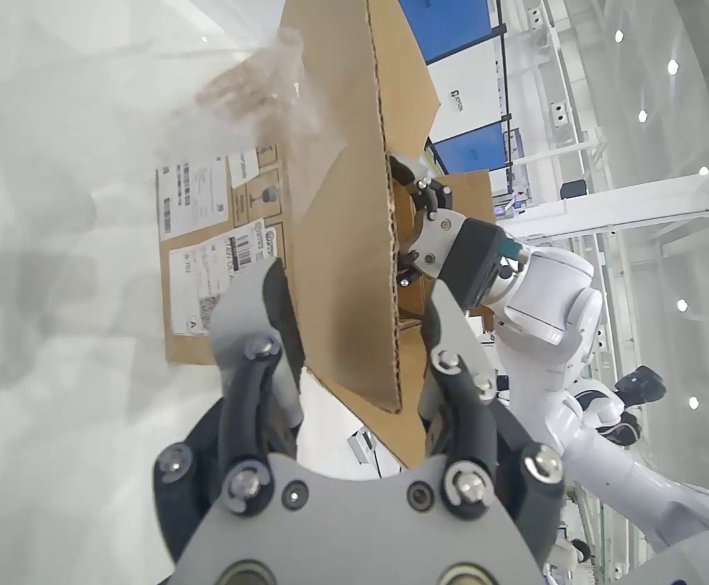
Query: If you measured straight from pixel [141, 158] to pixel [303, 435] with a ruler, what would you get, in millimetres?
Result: 393 millimetres
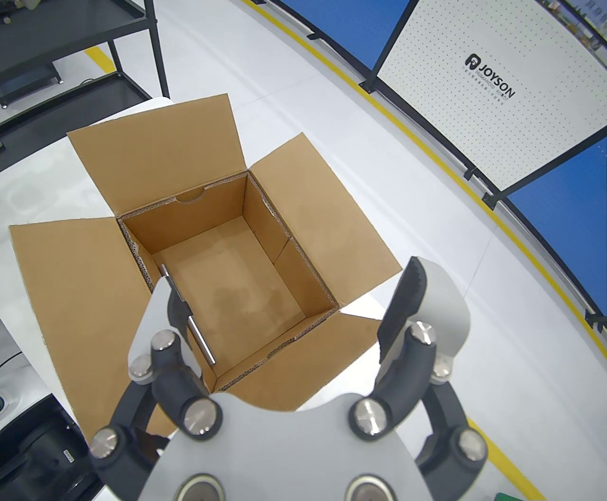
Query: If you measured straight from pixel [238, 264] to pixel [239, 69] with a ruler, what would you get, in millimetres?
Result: 1877 millimetres
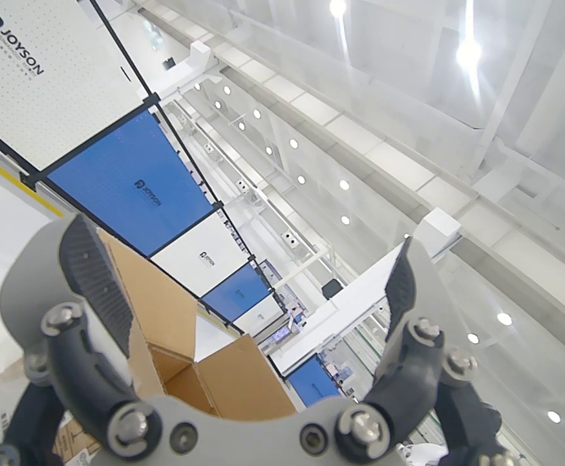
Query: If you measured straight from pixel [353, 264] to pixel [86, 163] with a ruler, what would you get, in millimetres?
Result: 9048 millimetres
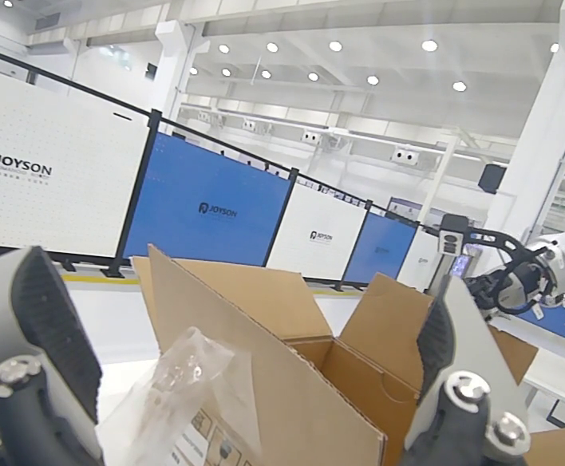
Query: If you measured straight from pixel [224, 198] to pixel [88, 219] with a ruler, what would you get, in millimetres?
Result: 1066 millimetres
